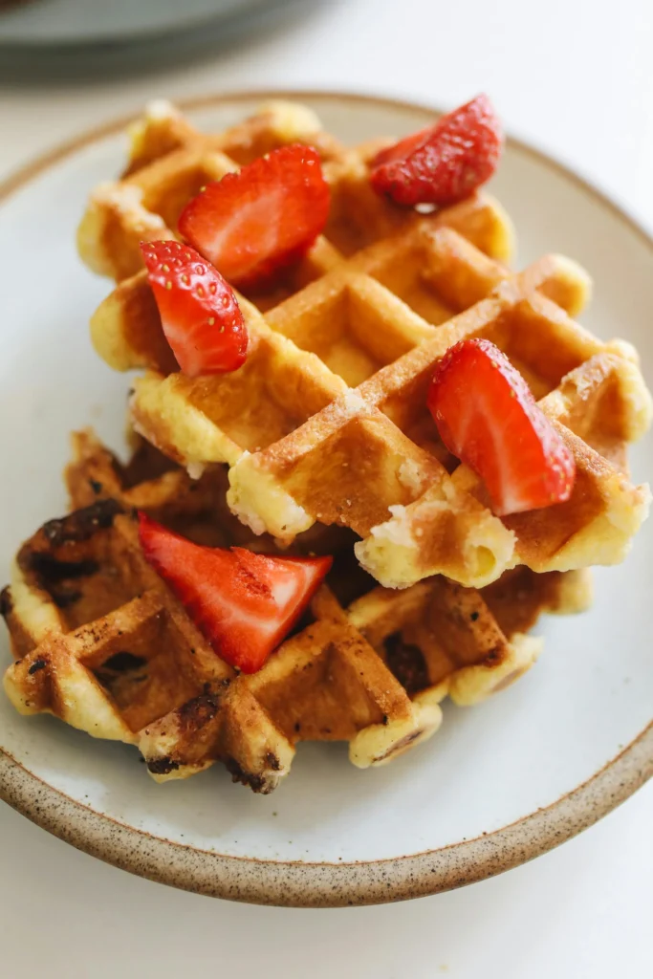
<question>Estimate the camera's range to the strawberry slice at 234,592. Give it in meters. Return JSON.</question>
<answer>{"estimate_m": 0.256}</answer>
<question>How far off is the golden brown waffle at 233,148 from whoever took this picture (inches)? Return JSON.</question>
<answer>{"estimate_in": 11.7}</answer>
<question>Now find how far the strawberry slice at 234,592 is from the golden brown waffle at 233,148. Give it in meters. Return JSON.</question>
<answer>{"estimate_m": 0.098}</answer>
